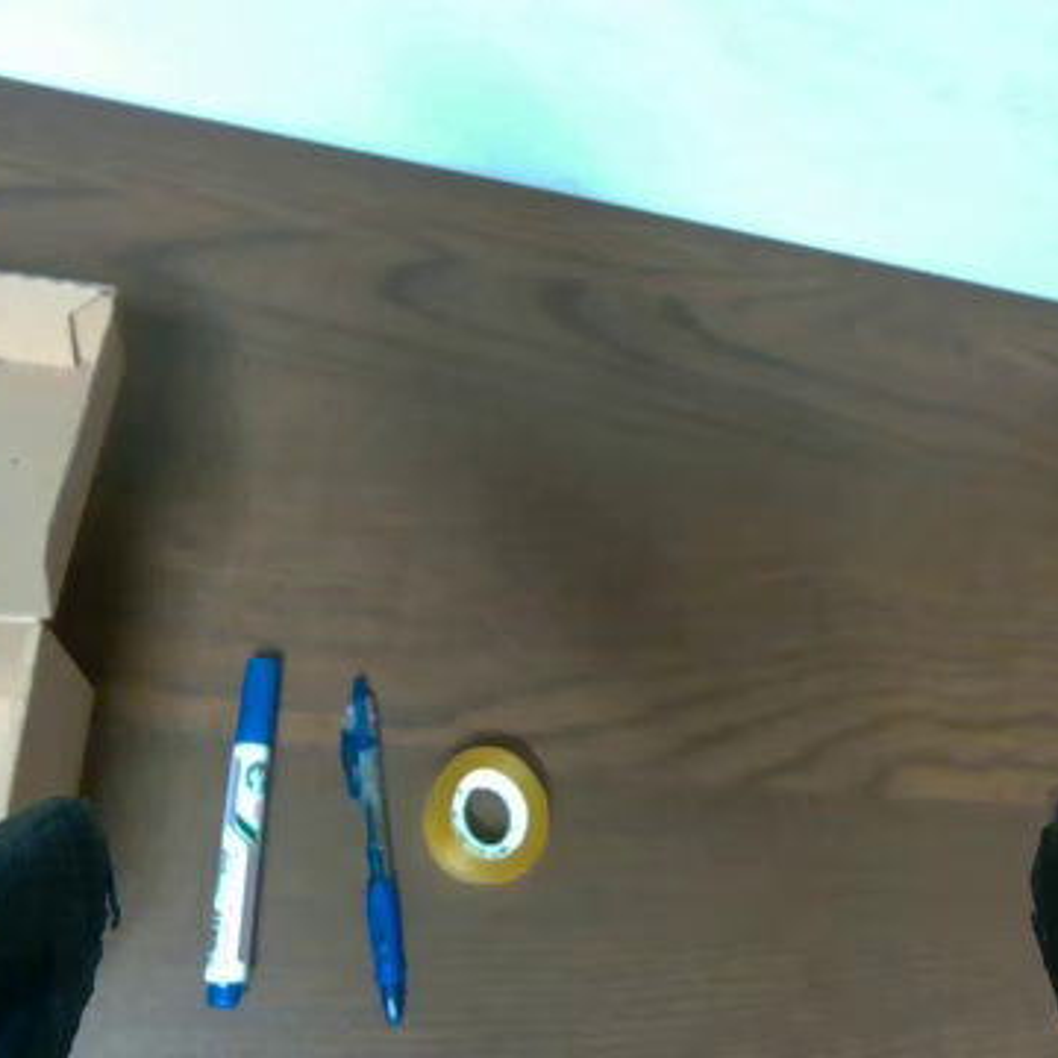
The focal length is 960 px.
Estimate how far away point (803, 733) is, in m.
0.488
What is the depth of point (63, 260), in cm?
48.9
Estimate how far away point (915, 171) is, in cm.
57.0
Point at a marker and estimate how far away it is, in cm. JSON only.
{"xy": [242, 821], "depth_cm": 39.5}
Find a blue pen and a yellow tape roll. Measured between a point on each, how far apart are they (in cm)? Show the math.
Blue pen: pixel (360, 747), depth ≈ 42.7 cm
Yellow tape roll: pixel (486, 856), depth ≈ 41.0 cm
Offset across the image ≈ 7.2 cm
Depth offset = 42.7 - 41.0 = 1.7 cm
Total distance = √(offset across the image² + depth offset²) = √(7.2² + 1.7²) = 7.4 cm
